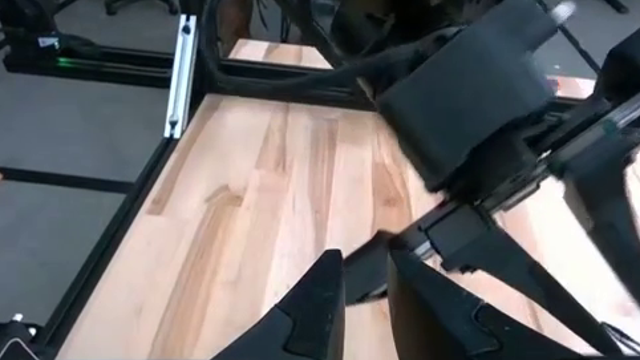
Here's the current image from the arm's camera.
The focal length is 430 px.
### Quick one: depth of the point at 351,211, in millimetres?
448

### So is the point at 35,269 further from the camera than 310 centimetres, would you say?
Nope.

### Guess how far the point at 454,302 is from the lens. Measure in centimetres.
7.4

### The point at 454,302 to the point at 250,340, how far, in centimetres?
3.6

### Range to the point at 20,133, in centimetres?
187.2

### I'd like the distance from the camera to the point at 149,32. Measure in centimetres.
267.2

